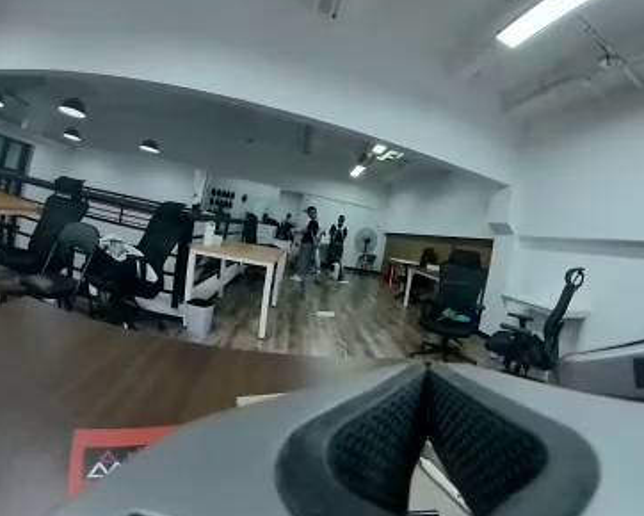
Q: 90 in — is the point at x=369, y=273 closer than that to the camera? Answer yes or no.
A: No
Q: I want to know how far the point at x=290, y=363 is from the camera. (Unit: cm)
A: Close to 64.6 cm.
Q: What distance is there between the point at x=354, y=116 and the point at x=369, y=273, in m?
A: I get 3.833 m.
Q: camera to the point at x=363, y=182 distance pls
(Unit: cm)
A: That's 548.4 cm.
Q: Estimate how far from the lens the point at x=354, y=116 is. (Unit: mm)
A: 2400 mm.
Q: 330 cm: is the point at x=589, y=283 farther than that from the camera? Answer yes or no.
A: No
